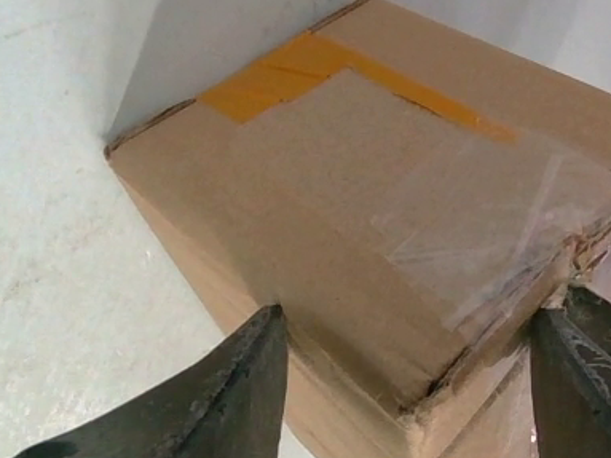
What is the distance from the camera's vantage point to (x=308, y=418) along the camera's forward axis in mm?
191

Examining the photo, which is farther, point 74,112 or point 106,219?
point 106,219

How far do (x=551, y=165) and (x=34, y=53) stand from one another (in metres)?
0.122

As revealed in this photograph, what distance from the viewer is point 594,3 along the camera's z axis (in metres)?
0.321

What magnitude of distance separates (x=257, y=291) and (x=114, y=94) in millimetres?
70

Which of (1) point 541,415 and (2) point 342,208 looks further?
(2) point 342,208

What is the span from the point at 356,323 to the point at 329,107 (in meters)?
0.068

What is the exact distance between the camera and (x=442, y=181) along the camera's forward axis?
155 millimetres

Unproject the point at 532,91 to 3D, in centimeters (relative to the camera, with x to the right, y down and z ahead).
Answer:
(5.8, -3.5, 16.8)

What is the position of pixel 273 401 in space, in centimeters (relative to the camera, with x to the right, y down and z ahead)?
(-0.5, 3.2, 12.8)

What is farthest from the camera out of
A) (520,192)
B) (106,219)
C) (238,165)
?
(106,219)

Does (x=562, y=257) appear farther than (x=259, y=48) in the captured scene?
No

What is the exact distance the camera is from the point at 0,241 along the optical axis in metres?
0.188

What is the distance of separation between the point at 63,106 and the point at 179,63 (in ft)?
0.107

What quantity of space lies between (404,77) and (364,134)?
24mm

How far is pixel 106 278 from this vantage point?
21.3 cm

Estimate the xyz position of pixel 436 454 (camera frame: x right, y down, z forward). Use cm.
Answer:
(2.6, 4.4, 13.2)

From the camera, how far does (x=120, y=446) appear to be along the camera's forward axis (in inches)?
3.21

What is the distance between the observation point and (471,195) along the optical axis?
15.0 centimetres

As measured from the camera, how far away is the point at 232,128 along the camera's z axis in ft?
0.611

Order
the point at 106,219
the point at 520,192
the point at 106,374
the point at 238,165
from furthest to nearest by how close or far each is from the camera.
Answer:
1. the point at 106,374
2. the point at 106,219
3. the point at 238,165
4. the point at 520,192

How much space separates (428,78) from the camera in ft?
0.596

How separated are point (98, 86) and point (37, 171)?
26 millimetres
